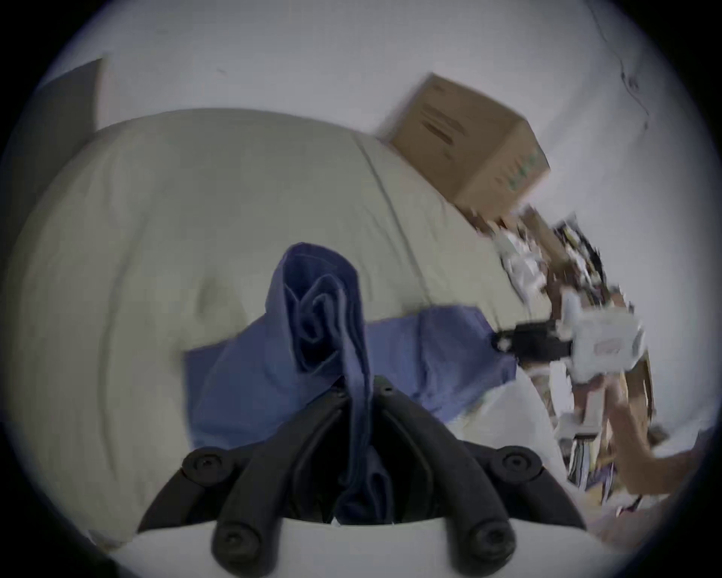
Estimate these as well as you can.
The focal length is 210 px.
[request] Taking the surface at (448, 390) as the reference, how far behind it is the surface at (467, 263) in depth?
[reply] Approximately 0.274 m.
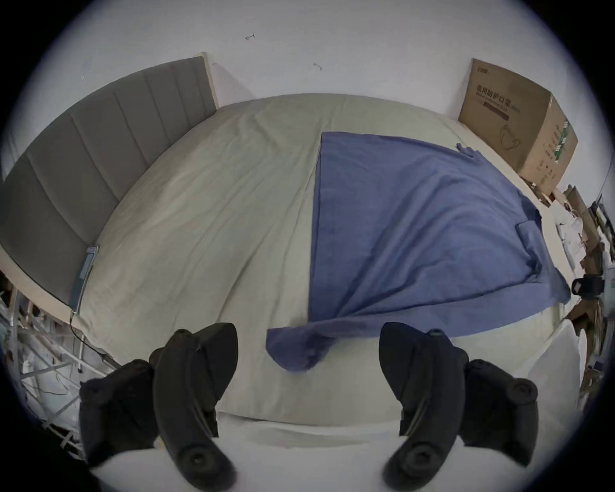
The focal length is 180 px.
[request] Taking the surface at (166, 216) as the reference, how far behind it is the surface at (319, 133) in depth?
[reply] Approximately 0.138 m.
